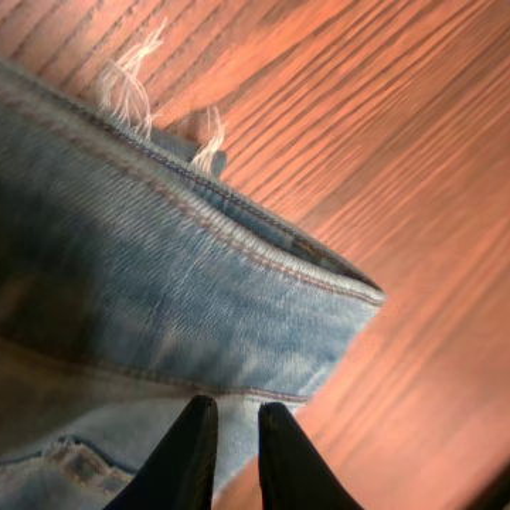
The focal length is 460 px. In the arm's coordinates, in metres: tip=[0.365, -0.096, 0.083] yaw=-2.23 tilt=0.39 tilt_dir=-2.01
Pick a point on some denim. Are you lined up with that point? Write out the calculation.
Denim: pixel (43, 284)
Spot straight below the gripper: (148, 259)
Offset right in the image ≈ -0.038 m
Offset up in the image ≈ -0.004 m
Image right, in the arm's axes = (cos(yaw), sin(yaw)) = (cos(-2.23), sin(-2.23)) = (-0.612, -0.790)
Image up, in the arm's axes = (-sin(yaw), cos(yaw)) = (0.790, -0.612)
Move = offset right × image right + offset up × image up = -0.038 × (-0.612, -0.790) + (-0.004) × (0.790, -0.612) = (0.020, 0.032) m
Target = tip + move = (0.365, -0.096) + (0.020, 0.032) = (0.385, -0.064) m
Length of the move = √(0.020² + 0.032²) = 0.038 m
Lined up (within 0.02 m)? 0.038 ≥ 0.02, so no
